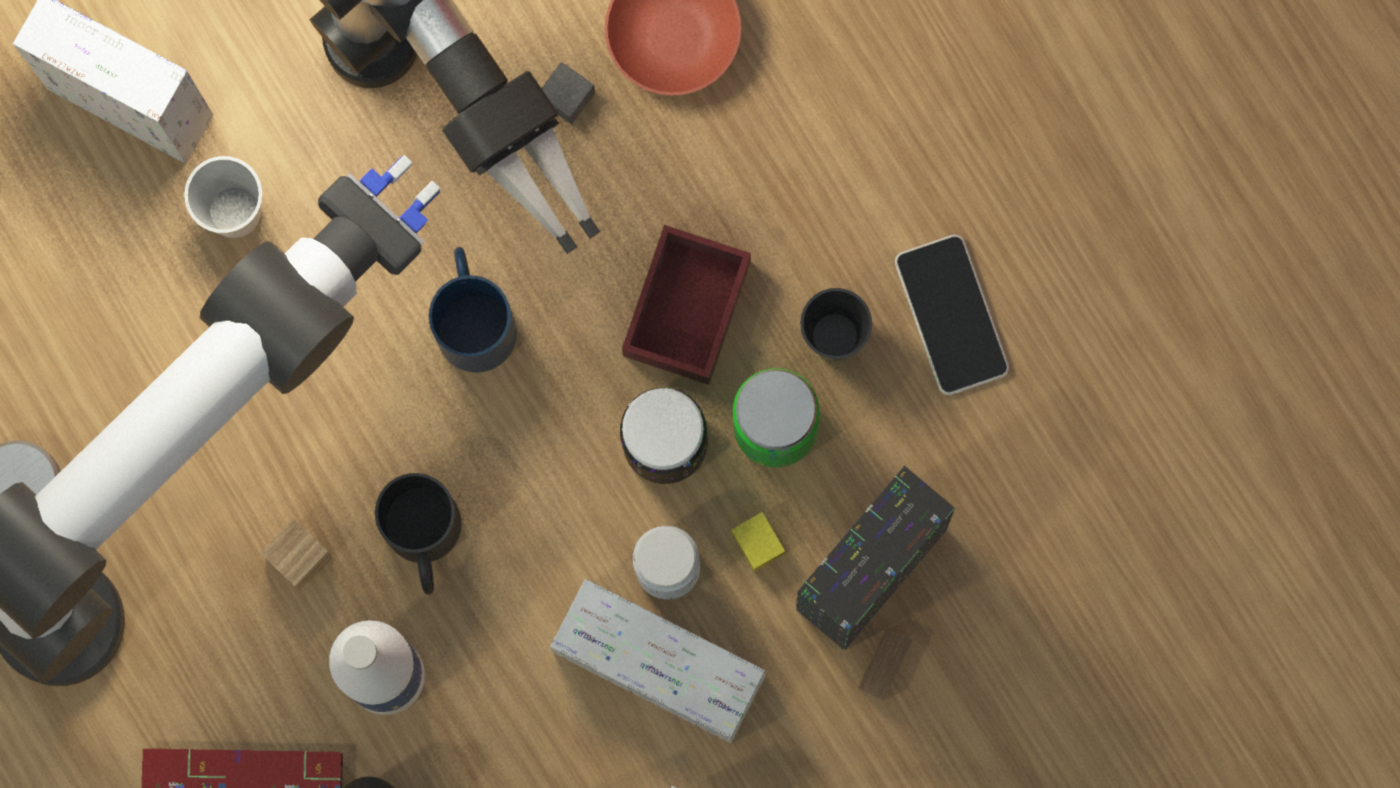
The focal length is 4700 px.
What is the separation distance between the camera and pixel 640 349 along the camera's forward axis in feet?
14.947

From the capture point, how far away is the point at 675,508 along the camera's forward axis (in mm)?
4588

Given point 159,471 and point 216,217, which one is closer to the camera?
point 159,471

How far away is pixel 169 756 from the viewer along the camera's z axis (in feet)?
14.875

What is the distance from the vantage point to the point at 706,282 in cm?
461.4

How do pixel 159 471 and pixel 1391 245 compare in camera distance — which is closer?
pixel 159 471

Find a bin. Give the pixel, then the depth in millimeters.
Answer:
[686,304], 4611 millimeters

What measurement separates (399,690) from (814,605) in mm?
396

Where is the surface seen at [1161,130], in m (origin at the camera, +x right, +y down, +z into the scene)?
(0.455, -0.260, 4.631)

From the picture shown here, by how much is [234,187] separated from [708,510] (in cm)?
56.6

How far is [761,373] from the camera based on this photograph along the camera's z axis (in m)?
4.472

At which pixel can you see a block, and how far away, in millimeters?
(758, 541), 4552 millimeters

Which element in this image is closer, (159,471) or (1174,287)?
(159,471)

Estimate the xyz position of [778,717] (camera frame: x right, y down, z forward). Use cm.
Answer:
(7.6, 31.4, 455.9)

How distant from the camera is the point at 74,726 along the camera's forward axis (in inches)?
179.81

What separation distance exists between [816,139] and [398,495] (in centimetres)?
54.1

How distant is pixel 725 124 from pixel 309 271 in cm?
54.0

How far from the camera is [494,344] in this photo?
449.7cm

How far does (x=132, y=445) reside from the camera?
4223mm
